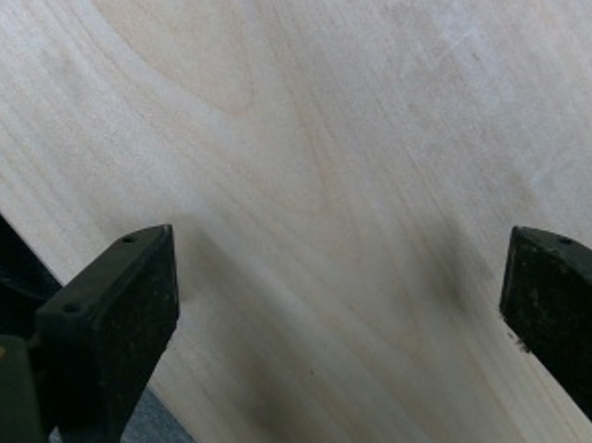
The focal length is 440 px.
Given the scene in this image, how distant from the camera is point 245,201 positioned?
0.107 metres

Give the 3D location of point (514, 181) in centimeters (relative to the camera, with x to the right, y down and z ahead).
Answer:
(5.6, -1.0, 11.1)

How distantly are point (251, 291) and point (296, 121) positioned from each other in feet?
0.144

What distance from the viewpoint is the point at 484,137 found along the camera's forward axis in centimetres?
10.8

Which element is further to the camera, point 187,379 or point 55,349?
point 187,379

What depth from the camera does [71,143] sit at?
0.102 meters

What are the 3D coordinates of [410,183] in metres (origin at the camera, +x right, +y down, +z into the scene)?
(0.029, -0.010, 0.109)

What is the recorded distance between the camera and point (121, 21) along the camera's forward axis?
0.323ft

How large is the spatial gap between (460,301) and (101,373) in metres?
0.090

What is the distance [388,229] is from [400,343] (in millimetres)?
32

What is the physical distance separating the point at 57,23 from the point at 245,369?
9.4 cm

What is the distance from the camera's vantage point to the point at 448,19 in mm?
103

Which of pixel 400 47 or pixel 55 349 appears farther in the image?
pixel 400 47

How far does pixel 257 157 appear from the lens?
0.346ft

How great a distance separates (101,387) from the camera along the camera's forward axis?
0.203 feet

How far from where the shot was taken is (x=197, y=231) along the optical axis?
10.8 cm

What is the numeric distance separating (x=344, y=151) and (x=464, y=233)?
0.038 meters

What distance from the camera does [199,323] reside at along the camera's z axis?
0.112 m

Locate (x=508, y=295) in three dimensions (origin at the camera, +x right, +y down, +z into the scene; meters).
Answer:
(0.045, 0.016, 0.092)
